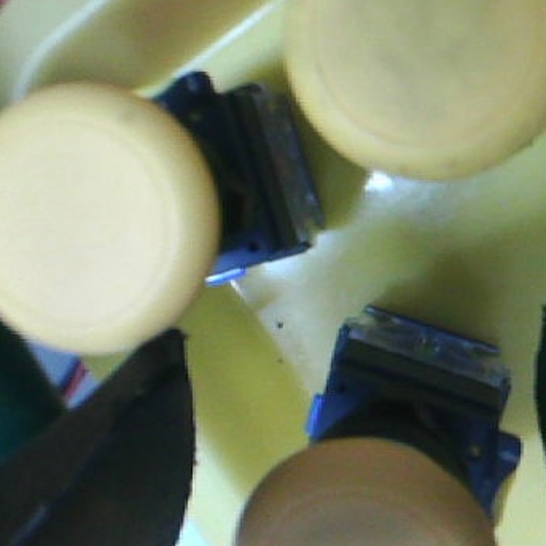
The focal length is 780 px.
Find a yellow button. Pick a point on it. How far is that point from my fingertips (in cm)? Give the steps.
Where the fingertips would meet: at (376, 383), depth ≈ 11.7 cm
Yellow button: at (86, 209), depth ≈ 10.8 cm
Ahead = object depth − fingertip depth = 10.8 − 11.7 = -0.9 cm
Right of the fingertips ≈ -4.0 cm
Down from the fingertips ≈ -2.6 cm
Distance = √(ahead² + right² + down²) = √((-0.9)² + (-4.0)² + (-2.6)²) = 4.9 cm
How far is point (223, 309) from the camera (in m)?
0.184
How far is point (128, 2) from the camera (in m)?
0.160
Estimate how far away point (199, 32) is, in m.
0.180
